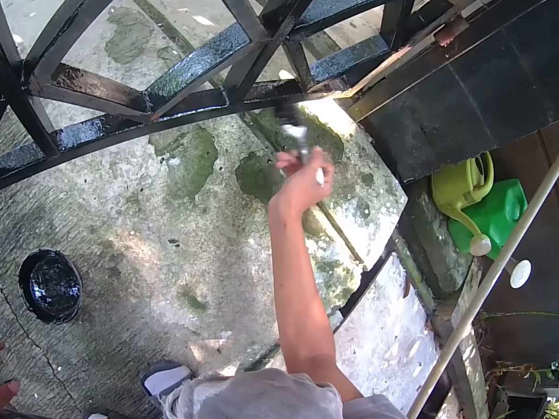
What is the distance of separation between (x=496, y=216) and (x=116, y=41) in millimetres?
1092

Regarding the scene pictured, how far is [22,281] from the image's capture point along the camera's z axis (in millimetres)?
351

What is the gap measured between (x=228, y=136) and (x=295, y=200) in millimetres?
215

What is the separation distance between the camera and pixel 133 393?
443 mm

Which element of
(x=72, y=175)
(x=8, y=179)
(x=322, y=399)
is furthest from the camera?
(x=72, y=175)

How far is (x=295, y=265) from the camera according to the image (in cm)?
40.0

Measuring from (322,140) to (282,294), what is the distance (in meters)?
0.349

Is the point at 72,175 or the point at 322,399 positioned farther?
the point at 72,175

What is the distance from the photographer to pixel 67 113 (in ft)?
1.465

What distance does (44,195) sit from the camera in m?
0.425

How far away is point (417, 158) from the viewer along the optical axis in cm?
62.8

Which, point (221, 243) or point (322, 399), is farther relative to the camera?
point (221, 243)

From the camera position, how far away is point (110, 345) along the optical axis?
44.0cm

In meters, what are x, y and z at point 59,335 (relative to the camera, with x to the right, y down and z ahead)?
(-0.445, 0.261, 0.402)

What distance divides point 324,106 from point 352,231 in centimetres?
28.4

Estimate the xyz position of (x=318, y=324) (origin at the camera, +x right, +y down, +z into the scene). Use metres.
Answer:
(0.061, 0.169, 0.390)

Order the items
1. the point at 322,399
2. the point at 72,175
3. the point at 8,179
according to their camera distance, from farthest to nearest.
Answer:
the point at 72,175
the point at 8,179
the point at 322,399

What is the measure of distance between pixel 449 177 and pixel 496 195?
6.87 inches

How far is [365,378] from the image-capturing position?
2.275 ft

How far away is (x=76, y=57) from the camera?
456mm

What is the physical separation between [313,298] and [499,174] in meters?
0.973

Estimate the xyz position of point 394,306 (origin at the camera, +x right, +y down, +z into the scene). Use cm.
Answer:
(37.7, 30.5, 81.0)

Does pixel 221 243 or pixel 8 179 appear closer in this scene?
pixel 8 179
